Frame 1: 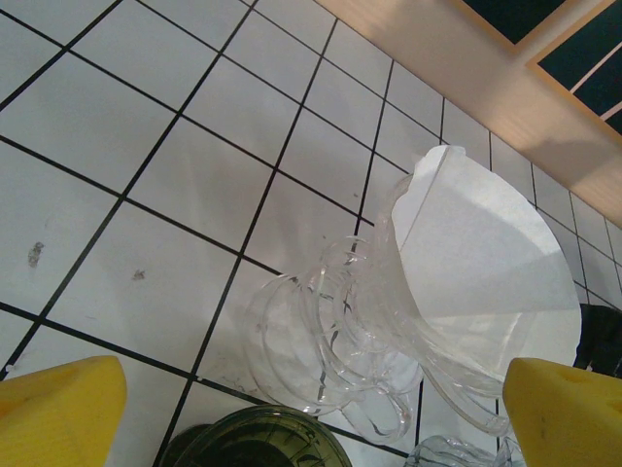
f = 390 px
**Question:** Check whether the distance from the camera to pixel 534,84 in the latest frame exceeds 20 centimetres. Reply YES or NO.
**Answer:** YES

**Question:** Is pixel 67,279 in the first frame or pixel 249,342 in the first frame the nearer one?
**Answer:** Pixel 67,279 in the first frame

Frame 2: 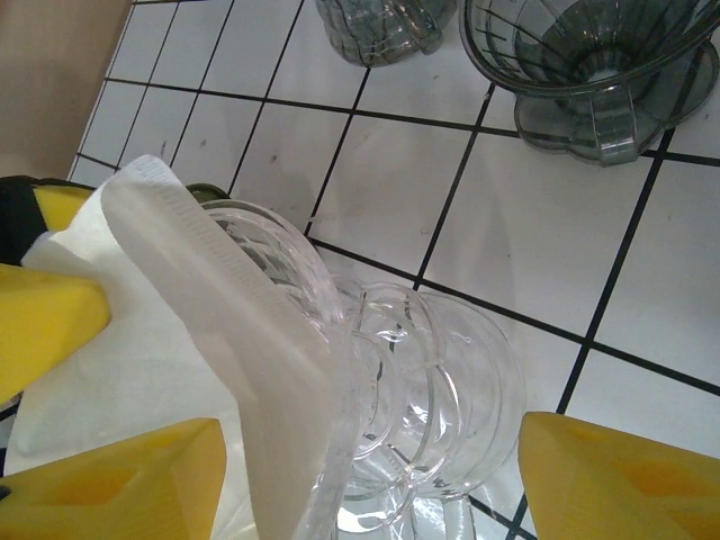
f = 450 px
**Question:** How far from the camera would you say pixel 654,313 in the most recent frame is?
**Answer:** 20.8 centimetres

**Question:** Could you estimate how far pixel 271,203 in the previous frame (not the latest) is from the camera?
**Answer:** 35.1 centimetres

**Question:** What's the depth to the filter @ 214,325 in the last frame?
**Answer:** 10.5 centimetres

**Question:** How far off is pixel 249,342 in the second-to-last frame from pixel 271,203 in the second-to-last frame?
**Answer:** 12.7 centimetres

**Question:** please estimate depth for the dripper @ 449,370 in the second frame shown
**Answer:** 25.2 centimetres

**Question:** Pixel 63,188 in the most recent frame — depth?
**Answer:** 20.4 centimetres

